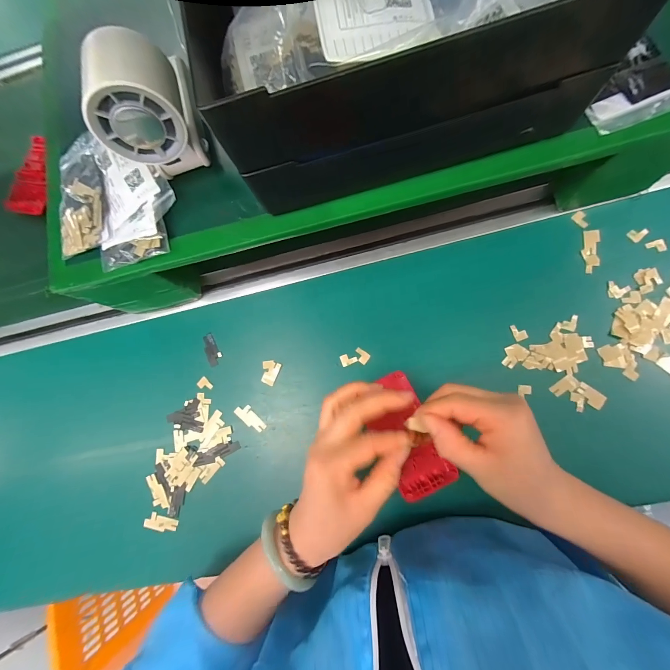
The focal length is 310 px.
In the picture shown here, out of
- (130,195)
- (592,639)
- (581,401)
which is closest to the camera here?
(592,639)

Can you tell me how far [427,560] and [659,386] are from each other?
0.289m

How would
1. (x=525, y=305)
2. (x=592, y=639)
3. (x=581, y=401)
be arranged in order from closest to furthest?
(x=592, y=639)
(x=581, y=401)
(x=525, y=305)

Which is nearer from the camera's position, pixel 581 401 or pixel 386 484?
pixel 386 484

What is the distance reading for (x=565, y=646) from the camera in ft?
0.563

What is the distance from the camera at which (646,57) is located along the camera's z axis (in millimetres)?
248

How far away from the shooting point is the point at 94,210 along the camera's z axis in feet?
0.934

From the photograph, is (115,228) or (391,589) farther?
(115,228)

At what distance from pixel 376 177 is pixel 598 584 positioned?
1.181ft

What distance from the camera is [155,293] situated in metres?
0.357

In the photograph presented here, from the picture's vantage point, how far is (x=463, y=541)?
25.7cm

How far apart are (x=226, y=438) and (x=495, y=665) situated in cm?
29.2

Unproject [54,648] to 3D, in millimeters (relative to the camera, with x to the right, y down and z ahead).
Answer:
(-613, 687, 689)

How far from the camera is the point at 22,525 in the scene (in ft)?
2.152

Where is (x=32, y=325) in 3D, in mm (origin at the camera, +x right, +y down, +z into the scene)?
(-390, -12, 408)

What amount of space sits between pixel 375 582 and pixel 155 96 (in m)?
0.360

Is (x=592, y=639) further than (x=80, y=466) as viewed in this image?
No

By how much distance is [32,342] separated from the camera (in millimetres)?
405

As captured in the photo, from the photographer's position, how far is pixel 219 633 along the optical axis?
0.247 meters

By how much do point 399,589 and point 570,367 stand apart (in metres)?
0.267

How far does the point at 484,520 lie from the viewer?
29.4 centimetres

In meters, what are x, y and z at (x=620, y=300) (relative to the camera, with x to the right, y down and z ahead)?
(0.298, -0.036, 0.321)

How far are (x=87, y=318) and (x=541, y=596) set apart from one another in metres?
0.520
